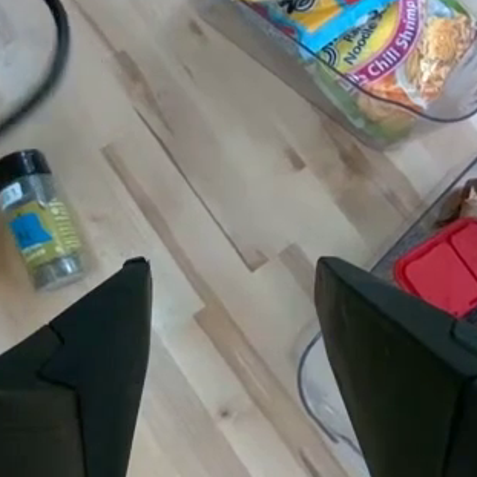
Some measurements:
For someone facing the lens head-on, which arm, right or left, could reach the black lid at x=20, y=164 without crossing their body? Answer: right
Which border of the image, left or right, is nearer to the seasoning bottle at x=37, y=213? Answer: left
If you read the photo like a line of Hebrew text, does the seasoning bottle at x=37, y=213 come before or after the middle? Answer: after
